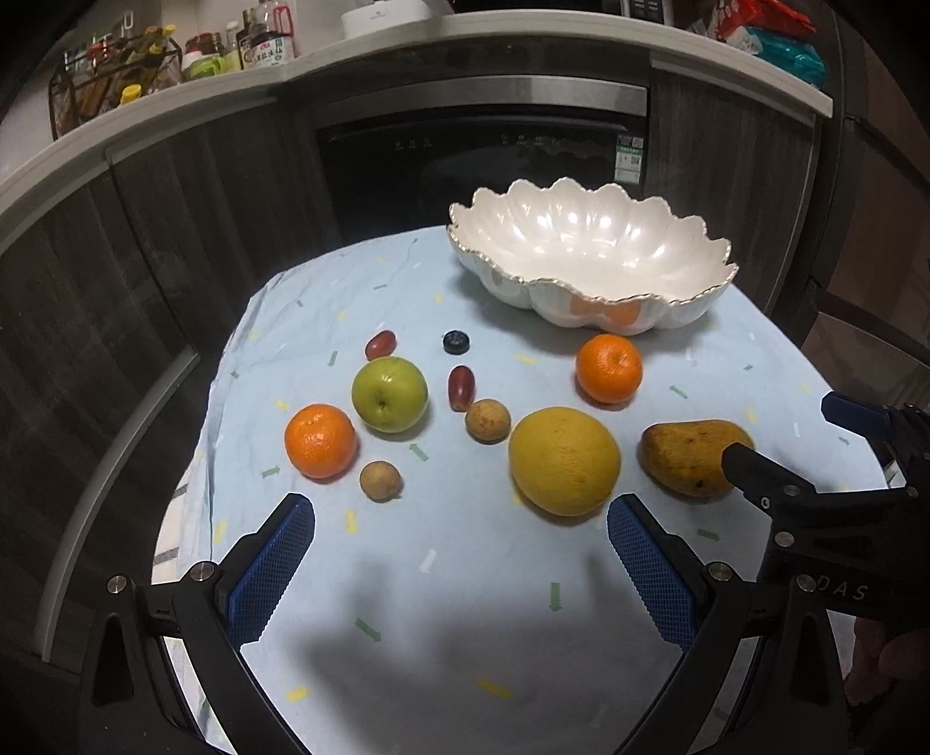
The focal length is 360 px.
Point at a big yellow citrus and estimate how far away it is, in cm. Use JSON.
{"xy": [564, 462], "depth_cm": 15.5}
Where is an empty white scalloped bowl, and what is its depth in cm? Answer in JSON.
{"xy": [587, 255], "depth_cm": 36.9}
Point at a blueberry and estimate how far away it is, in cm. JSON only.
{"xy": [455, 341], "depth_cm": 27.5}
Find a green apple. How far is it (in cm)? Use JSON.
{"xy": [389, 394], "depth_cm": 20.5}
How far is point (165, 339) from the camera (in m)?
0.38
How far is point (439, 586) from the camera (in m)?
0.16
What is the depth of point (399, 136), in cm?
49.5
